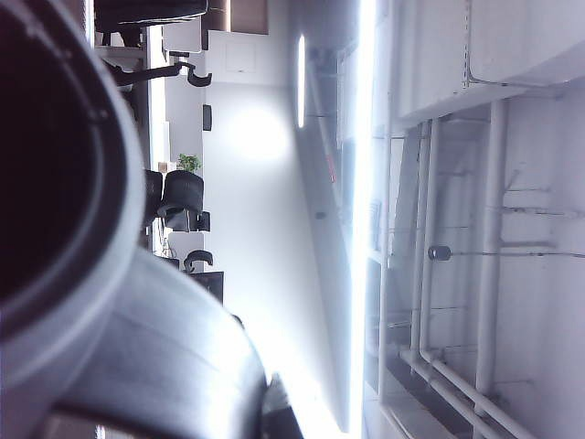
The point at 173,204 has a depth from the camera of 1.4 metres.
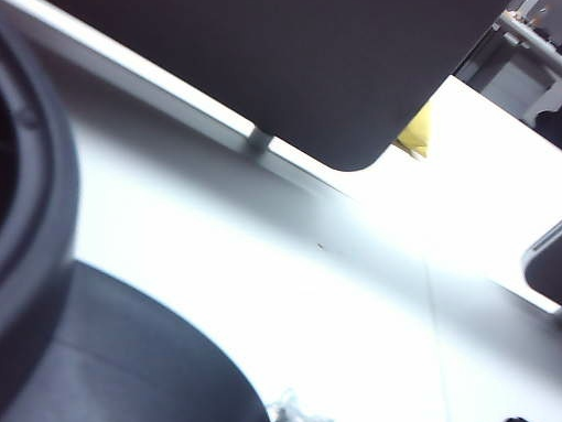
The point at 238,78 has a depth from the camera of 0.4 metres.
